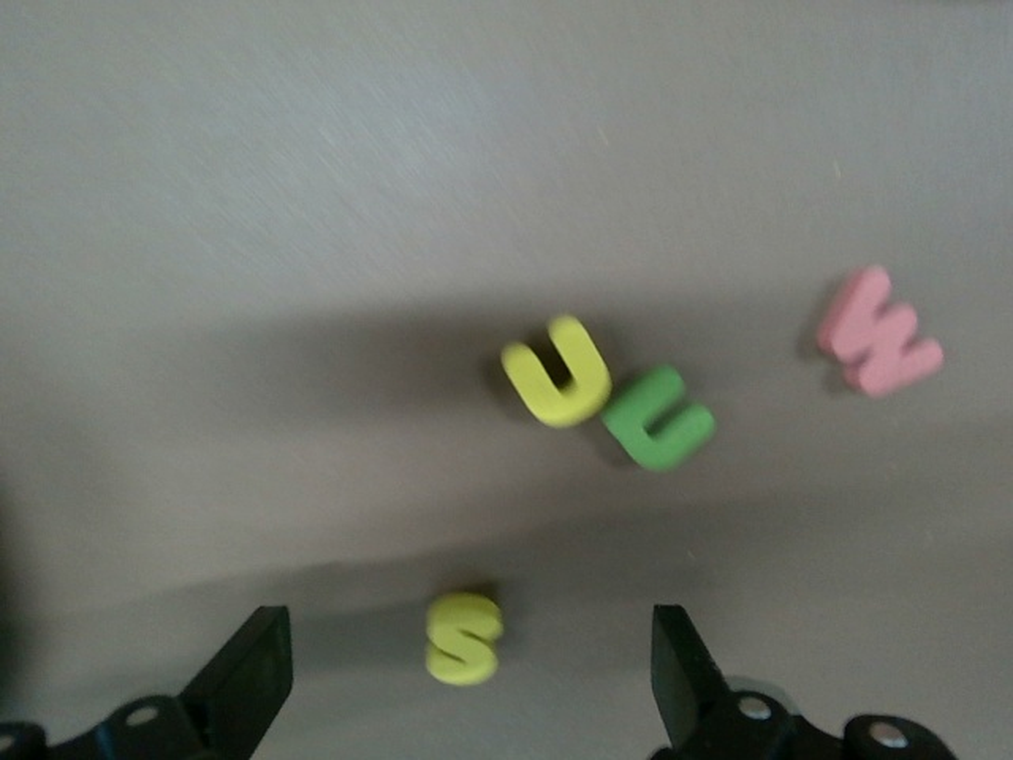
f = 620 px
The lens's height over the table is 161 millimetres.
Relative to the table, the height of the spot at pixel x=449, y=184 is 0 millimetres.
